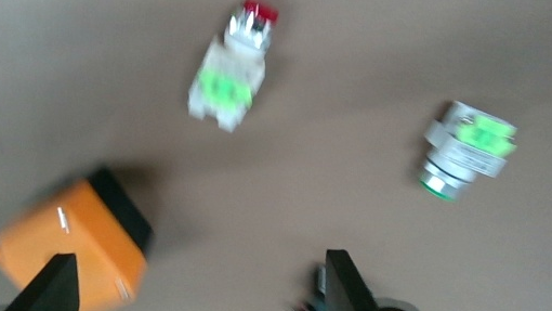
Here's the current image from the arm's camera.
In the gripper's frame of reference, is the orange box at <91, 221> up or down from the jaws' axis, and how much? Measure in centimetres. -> You'd move 2.7 cm down.
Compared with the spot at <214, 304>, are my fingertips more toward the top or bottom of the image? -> The fingertips are closer to the top edge than the spot at <214, 304>.
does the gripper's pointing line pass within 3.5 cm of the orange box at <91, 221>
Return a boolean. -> false
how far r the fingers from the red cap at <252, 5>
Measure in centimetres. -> Approximately 15.3 cm.
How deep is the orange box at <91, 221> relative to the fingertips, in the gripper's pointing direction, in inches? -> Roughly 4.4 in ahead of the tips.
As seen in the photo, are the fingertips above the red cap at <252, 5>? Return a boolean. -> False.
